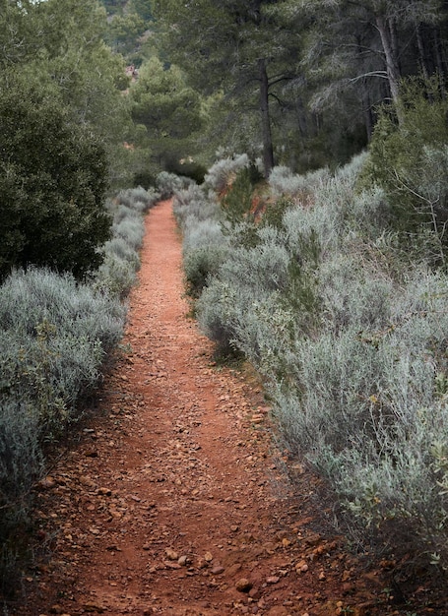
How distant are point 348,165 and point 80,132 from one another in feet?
30.7

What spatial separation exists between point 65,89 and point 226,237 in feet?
24.8

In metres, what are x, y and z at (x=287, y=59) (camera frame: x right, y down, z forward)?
(2.02, -7.97, 17.34)

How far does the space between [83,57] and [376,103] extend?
32.7 ft

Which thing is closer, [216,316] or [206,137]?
[216,316]

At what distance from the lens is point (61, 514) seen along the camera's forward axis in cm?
353

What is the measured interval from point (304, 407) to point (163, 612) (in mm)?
1518

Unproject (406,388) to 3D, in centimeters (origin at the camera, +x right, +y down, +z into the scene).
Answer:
(105, 46, 312)

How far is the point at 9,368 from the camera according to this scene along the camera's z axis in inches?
161

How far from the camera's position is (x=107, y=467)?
4277 mm

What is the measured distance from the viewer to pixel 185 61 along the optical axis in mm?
17109

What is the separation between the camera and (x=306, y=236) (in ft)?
26.6

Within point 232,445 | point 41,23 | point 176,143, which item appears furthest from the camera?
point 176,143

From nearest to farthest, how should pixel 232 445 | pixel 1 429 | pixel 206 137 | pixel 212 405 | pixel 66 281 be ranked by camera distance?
pixel 1 429 < pixel 232 445 < pixel 212 405 < pixel 66 281 < pixel 206 137

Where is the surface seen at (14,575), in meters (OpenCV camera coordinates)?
(-1.05, 1.34, 2.71)

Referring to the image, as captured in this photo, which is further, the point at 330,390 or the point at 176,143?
the point at 176,143

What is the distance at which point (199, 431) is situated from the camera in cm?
497

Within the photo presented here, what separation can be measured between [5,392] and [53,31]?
14467 millimetres

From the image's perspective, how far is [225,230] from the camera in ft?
33.7

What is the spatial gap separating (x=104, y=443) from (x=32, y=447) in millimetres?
1358

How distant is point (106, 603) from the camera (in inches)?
109

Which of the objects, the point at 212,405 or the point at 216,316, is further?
the point at 216,316

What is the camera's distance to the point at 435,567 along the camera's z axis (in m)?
2.50
